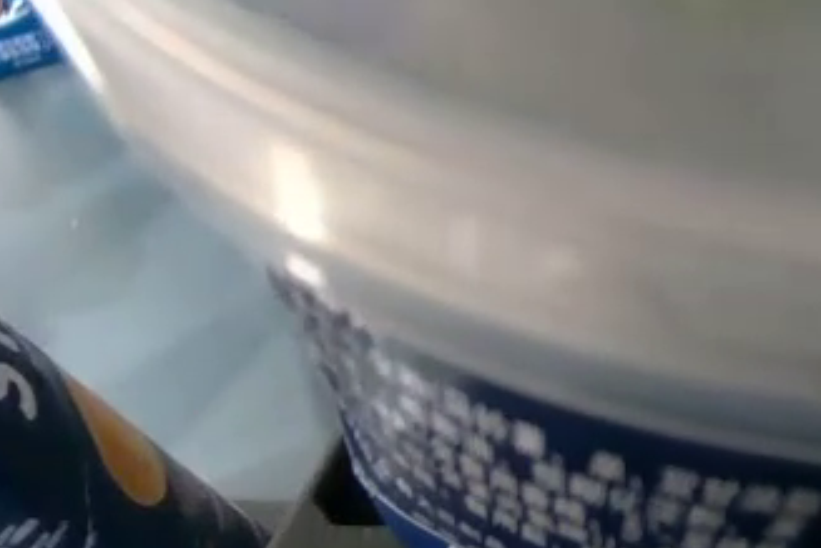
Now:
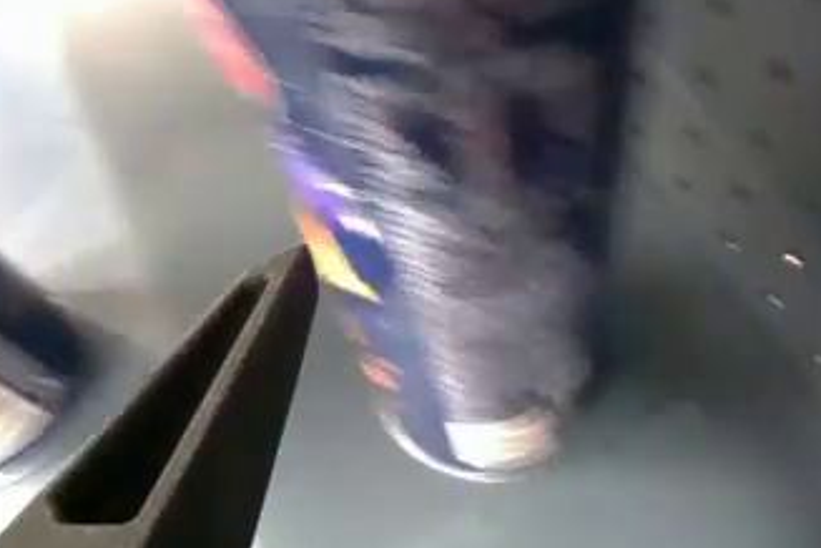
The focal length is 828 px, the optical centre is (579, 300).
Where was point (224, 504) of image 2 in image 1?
on the gripper
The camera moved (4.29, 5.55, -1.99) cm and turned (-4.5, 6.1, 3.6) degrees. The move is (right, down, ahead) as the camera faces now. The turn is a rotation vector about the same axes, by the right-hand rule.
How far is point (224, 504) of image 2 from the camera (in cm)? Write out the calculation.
Same point in image 1: it moves with the camera, so can't triangulate
Depth ≈ 9.0 cm
